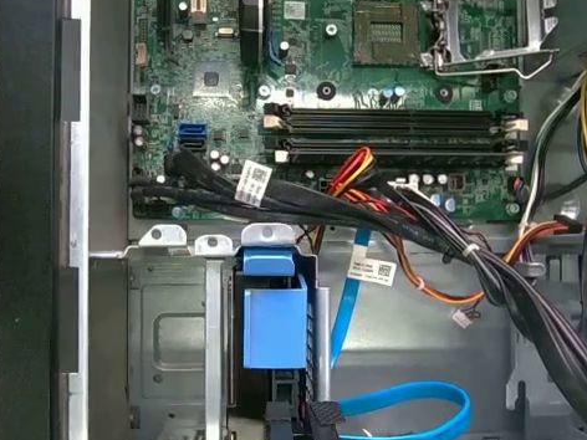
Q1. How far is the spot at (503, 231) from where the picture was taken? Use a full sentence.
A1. The depth of the spot at (503, 231) is 32.2cm.

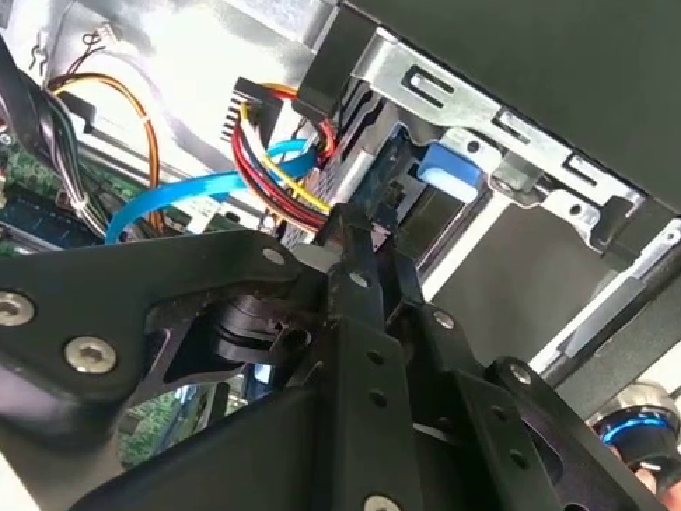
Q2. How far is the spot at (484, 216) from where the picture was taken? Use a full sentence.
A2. The depth of the spot at (484, 216) is 16.2cm.

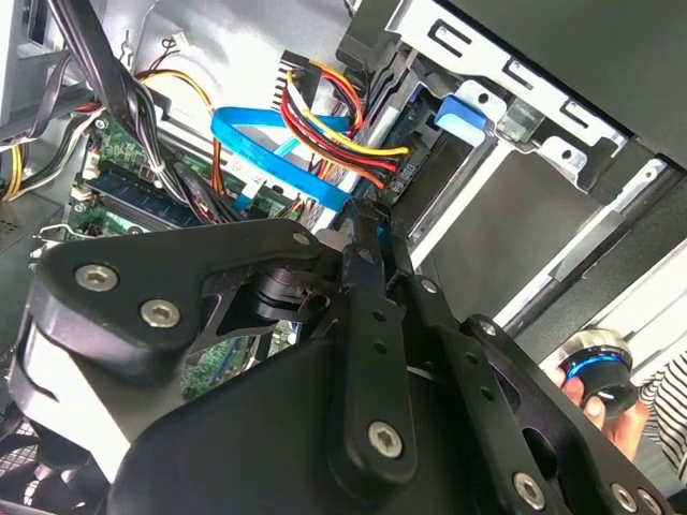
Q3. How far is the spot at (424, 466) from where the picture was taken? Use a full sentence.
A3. The depth of the spot at (424, 466) is 7.0cm.

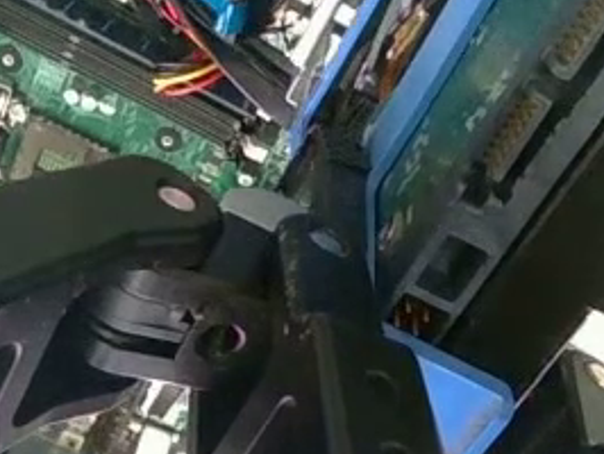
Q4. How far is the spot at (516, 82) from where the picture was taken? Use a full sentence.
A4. The depth of the spot at (516, 82) is 10.9cm.

